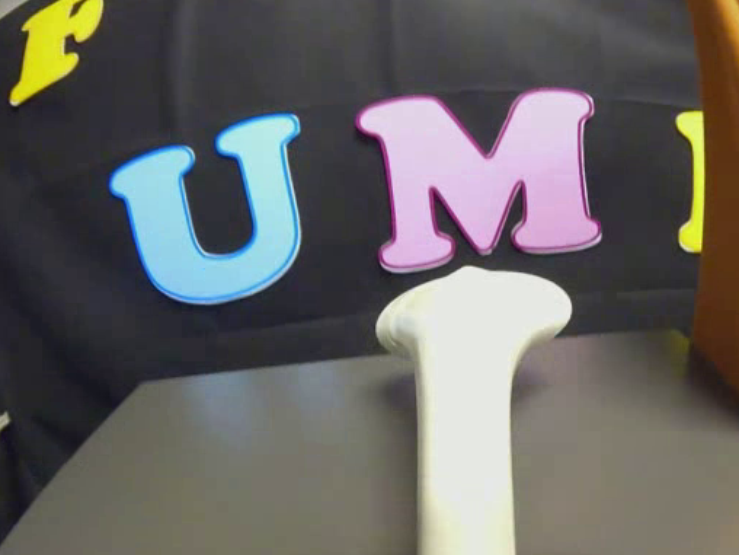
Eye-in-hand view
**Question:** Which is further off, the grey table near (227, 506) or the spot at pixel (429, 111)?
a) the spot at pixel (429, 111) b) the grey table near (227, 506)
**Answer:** a

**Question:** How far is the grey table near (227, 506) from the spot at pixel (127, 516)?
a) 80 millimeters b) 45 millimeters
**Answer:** a

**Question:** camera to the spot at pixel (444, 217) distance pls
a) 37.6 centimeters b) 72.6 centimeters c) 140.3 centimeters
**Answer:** b

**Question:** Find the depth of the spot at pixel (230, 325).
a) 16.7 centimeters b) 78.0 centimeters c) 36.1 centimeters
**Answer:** b

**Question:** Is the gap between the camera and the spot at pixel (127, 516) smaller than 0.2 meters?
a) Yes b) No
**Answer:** b

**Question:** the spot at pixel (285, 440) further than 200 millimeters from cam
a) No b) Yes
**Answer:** b

